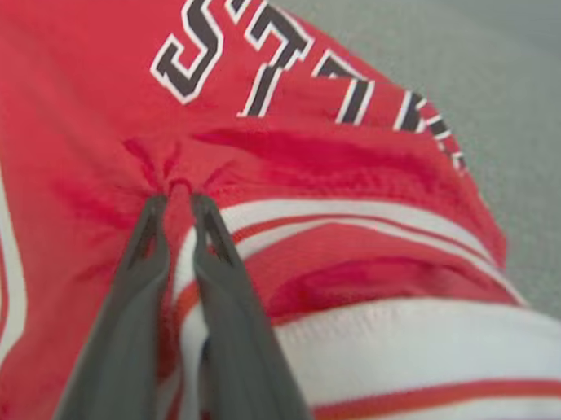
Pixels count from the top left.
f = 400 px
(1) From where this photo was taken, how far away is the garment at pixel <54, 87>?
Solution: 14.5 cm
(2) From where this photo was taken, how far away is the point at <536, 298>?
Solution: 18.4 cm
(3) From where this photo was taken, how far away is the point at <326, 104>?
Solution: 17.6 cm
